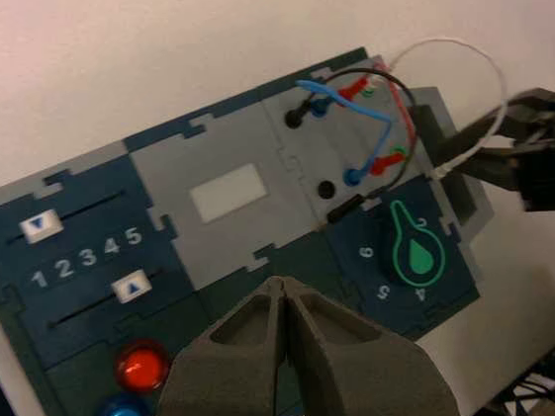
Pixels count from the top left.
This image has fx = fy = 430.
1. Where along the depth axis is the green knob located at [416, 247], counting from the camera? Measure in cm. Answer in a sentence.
In camera coordinates, the green knob located at [416, 247] has a depth of 30.8 centimeters.
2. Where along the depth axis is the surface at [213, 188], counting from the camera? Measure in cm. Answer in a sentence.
In camera coordinates, the surface at [213, 188] has a depth of 28.9 centimeters.
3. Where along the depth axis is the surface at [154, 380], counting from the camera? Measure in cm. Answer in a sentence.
In camera coordinates, the surface at [154, 380] has a depth of 25.2 centimeters.
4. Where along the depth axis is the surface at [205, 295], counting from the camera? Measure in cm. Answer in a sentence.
In camera coordinates, the surface at [205, 295] has a depth of 27.7 centimeters.
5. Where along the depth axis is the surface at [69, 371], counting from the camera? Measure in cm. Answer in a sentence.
In camera coordinates, the surface at [69, 371] has a depth of 24.4 centimeters.
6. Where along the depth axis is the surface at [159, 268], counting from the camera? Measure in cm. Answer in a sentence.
In camera coordinates, the surface at [159, 268] has a depth of 27.0 centimeters.
